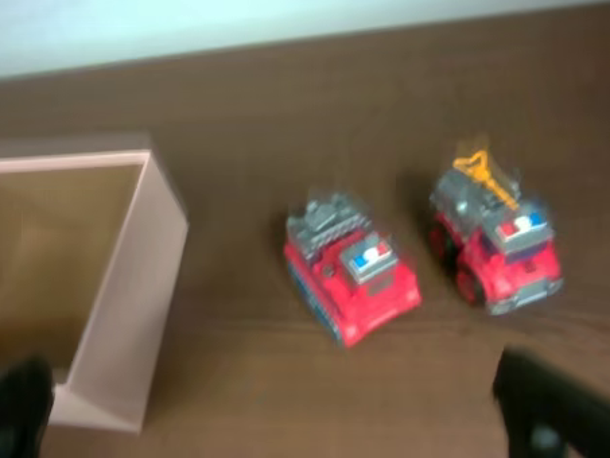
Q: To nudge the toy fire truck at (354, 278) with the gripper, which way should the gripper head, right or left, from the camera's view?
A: right
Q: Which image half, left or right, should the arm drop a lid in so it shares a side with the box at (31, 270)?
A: left
